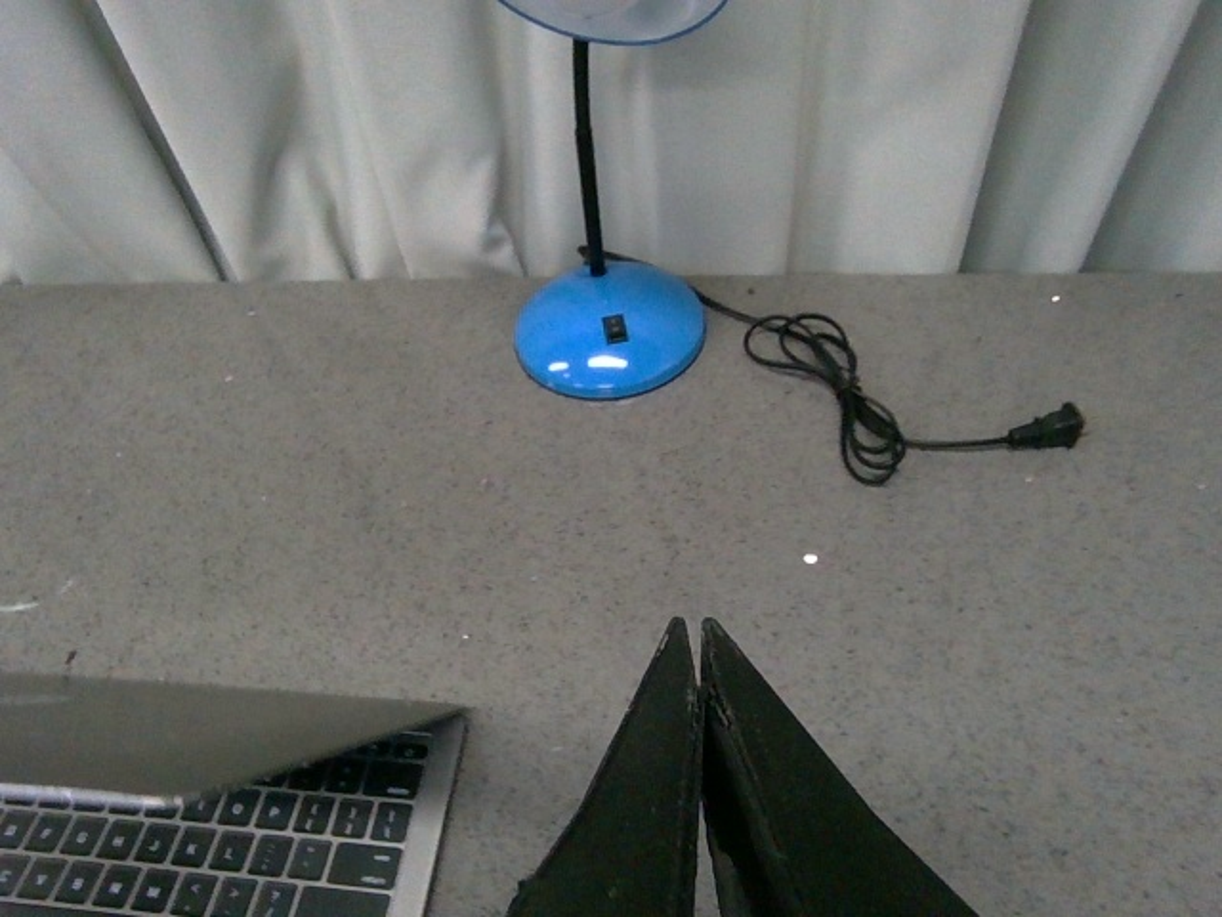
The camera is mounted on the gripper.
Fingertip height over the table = 26.7cm
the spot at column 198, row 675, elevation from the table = 0.0cm
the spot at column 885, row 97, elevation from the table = 12.7cm
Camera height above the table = 35.8cm
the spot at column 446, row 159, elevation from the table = 10.5cm
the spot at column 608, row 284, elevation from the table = 3.0cm
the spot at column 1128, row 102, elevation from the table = 12.1cm
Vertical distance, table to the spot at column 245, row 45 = 18.2cm
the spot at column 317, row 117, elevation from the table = 12.5cm
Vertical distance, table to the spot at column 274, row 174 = 8.9cm
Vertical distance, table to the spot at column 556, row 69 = 15.9cm
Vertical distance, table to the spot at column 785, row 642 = 0.0cm
